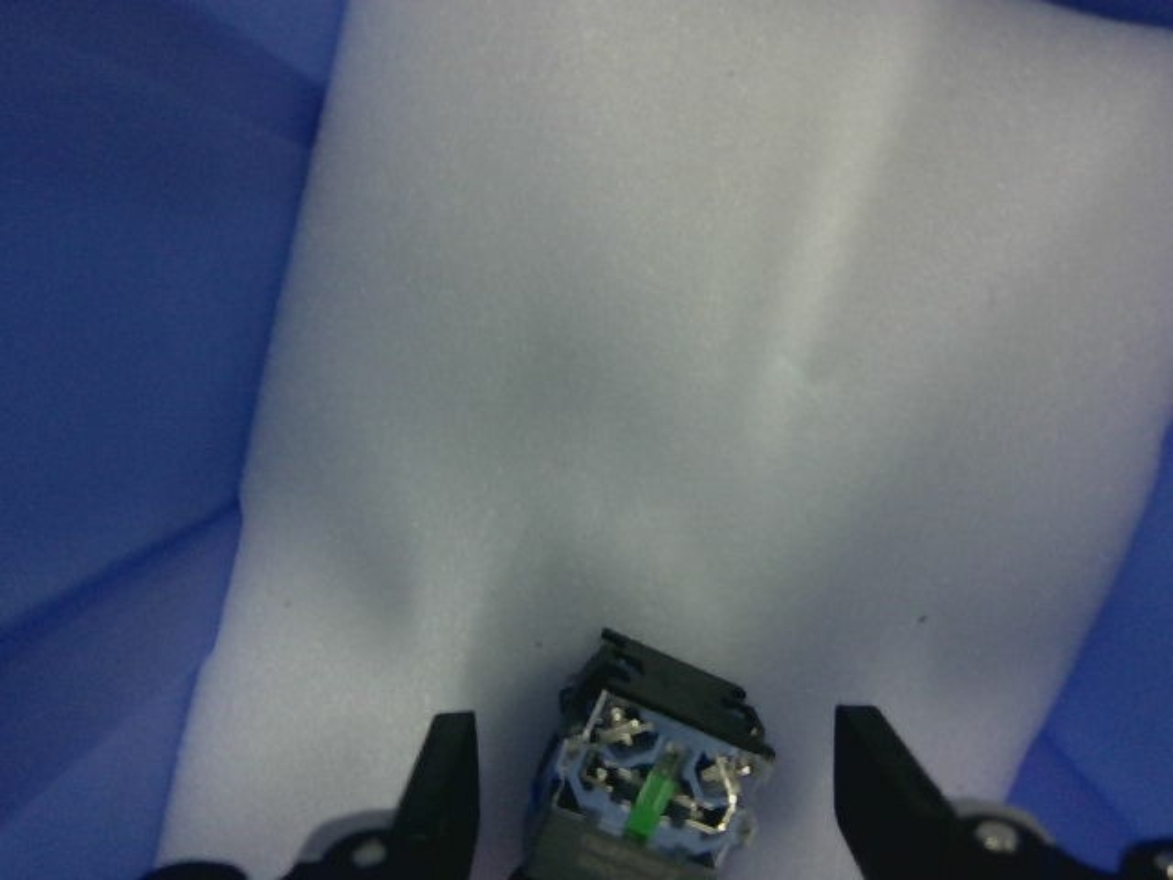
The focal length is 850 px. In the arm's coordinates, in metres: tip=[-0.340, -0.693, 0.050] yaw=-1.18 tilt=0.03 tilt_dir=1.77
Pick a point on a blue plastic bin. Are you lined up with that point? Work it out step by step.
Blue plastic bin: pixel (160, 120)
Where the gripper would land: (652, 747)
Error right in the image ≈ -0.067 m
Error up in the image ≈ 0.106 m
Image right, in the arm's axes = (cos(yaw), sin(yaw)) = (cos(-1.18), sin(-1.18)) = (0.381, -0.925)
Image up, in the arm's axes = (-sin(yaw), cos(yaw)) = (0.925, 0.381)
Move = error right × image right + error up × image up = -0.067 × (0.381, -0.925) + 0.106 × (0.925, 0.381) = (0.073, 0.102) m
Goal = tip + move = (-0.340, -0.693) + (0.073, 0.102) = (-0.267, -0.591) m
Distance to move = √(0.073² + 0.102²) = 0.125 m
Lined up (within 0.02 m)? 0.125 ≥ 0.02, so no
